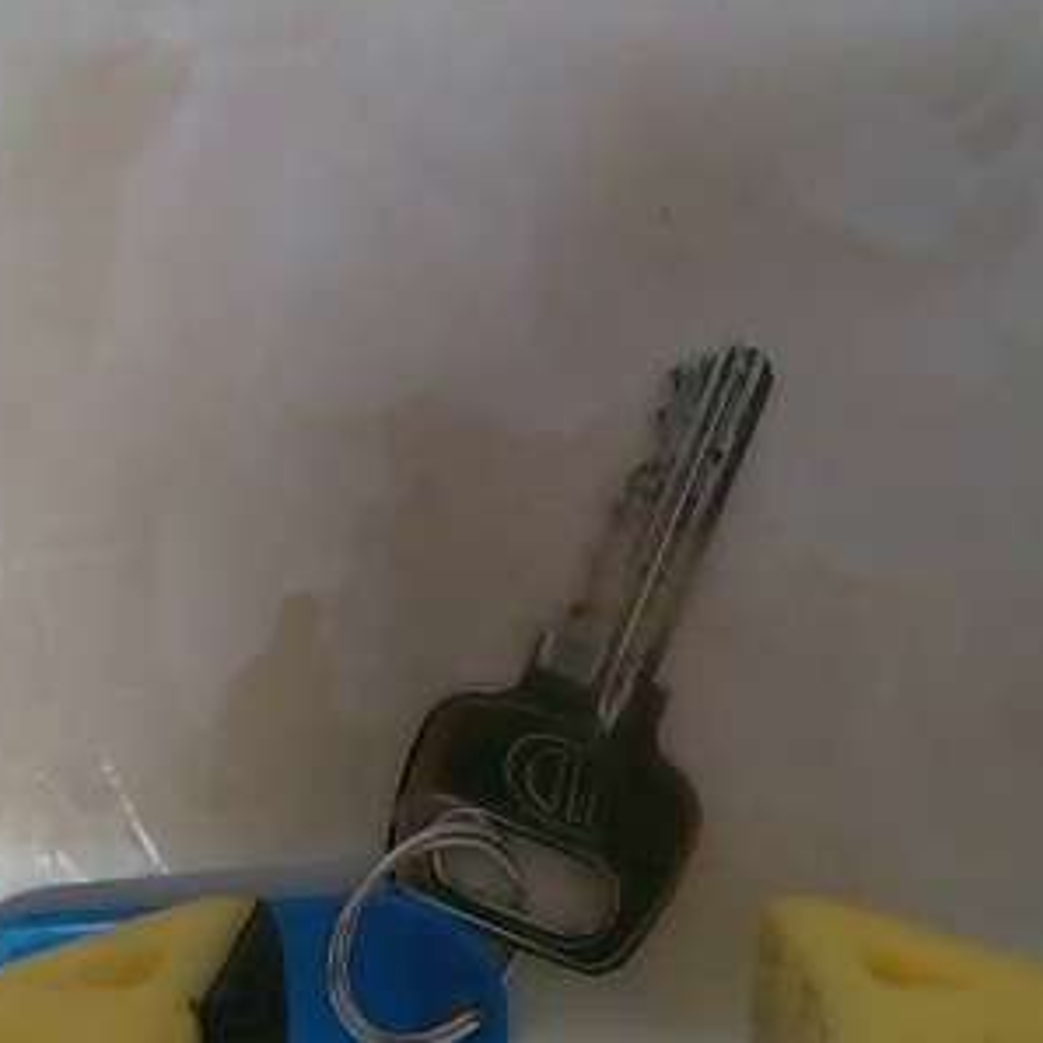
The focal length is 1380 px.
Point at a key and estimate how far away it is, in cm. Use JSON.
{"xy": [551, 754], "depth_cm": 11.2}
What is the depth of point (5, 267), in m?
0.109
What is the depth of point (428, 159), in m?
0.108
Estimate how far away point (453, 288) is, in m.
0.109
